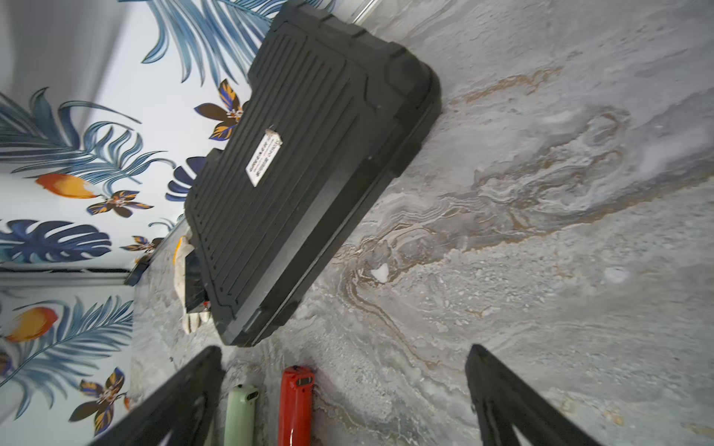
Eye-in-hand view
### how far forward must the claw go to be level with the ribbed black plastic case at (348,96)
7.7 in

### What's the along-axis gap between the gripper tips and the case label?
9.7 in

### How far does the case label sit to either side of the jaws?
Left: 3.6 in

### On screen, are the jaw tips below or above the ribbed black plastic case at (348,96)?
Below

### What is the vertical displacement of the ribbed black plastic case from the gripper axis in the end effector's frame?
Up: 3.1 in

